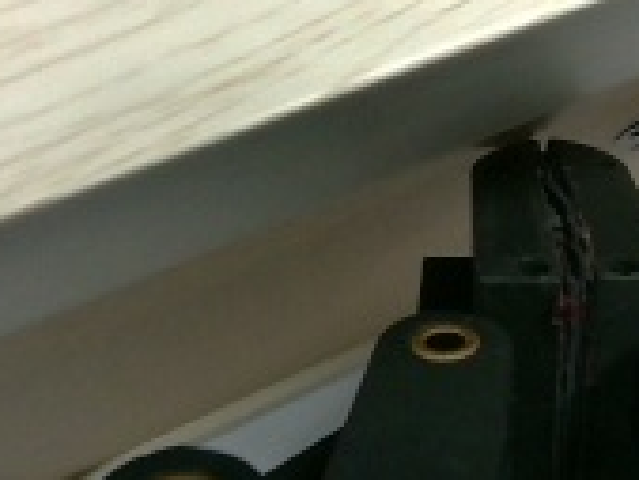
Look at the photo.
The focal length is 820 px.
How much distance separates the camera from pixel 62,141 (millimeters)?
~86 millimeters
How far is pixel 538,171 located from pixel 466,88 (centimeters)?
~1.3 centimeters
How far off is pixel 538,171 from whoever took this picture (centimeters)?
~9.8 centimeters
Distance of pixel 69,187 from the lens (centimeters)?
~8.4 centimeters
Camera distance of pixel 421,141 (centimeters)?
~8.6 centimeters
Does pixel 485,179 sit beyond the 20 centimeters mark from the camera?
no
